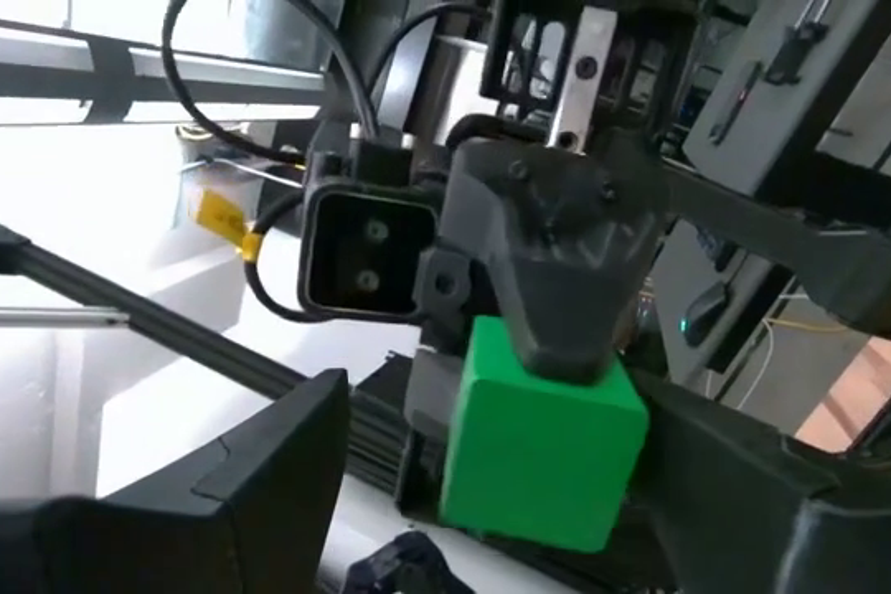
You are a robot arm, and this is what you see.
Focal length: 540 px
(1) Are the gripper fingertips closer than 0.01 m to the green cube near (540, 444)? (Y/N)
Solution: N
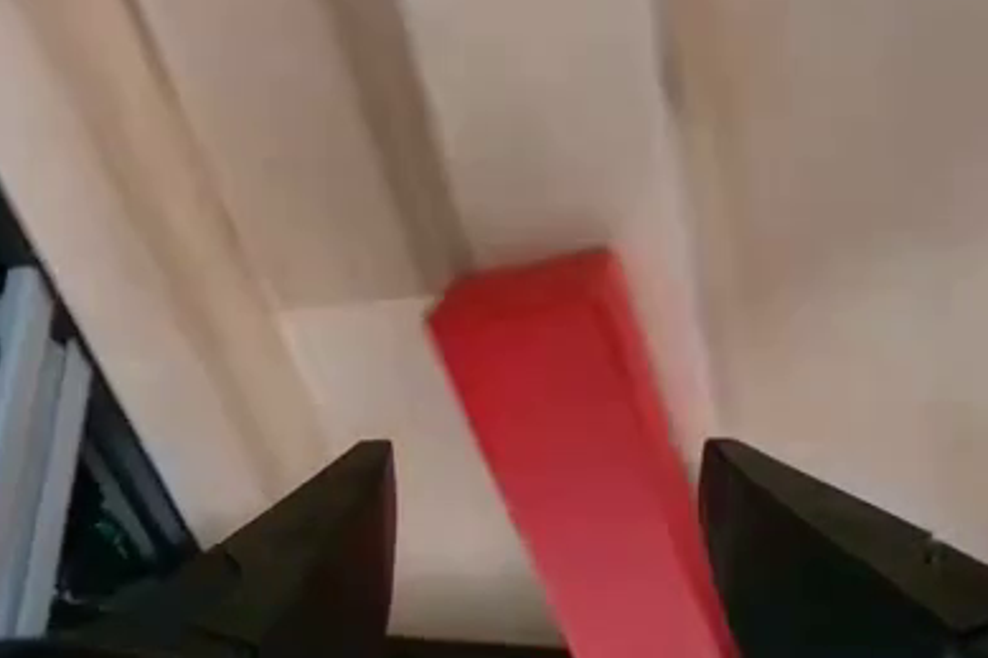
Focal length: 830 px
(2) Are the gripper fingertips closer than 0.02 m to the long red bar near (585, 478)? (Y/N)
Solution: N
